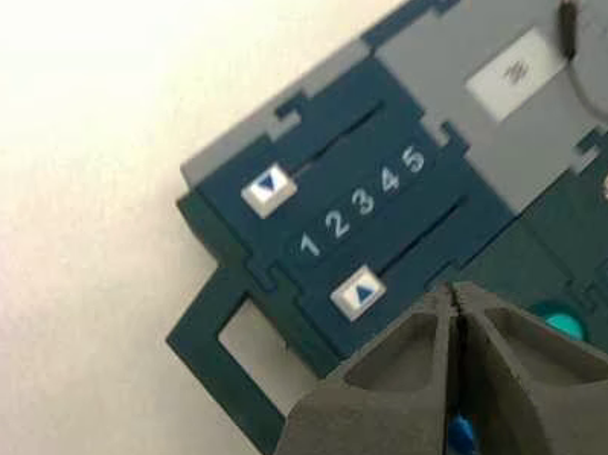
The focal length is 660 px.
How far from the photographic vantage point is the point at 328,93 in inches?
11.47

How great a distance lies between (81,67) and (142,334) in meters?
0.148

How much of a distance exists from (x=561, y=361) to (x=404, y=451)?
0.032 meters

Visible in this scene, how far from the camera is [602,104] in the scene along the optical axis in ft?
0.981

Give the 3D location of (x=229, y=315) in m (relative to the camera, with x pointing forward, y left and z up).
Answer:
(0.274, 0.028, -0.035)

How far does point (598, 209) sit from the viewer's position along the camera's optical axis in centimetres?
28.9

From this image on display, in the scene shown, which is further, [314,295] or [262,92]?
[262,92]

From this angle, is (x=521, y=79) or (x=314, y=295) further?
(x=521, y=79)

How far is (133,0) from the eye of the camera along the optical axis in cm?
38.5

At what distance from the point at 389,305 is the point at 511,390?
0.620ft

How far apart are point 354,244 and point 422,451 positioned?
0.683ft

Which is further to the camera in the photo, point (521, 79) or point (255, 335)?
point (255, 335)

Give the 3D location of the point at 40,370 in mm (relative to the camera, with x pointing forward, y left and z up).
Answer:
(351, 127, -70)

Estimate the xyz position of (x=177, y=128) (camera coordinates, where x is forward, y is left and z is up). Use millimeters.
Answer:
(375, 67, 55)

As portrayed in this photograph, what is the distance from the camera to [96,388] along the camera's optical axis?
351 mm

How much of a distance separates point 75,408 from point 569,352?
0.303 meters

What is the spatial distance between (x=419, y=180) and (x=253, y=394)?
113mm

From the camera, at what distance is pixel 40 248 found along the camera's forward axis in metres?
0.361

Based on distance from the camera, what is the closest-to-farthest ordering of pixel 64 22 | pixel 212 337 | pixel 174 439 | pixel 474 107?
pixel 212 337 → pixel 474 107 → pixel 174 439 → pixel 64 22

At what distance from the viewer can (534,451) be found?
78mm

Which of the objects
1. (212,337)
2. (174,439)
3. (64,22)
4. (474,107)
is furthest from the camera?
(64,22)

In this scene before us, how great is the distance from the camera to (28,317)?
355 mm

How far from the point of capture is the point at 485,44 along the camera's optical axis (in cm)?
30.1
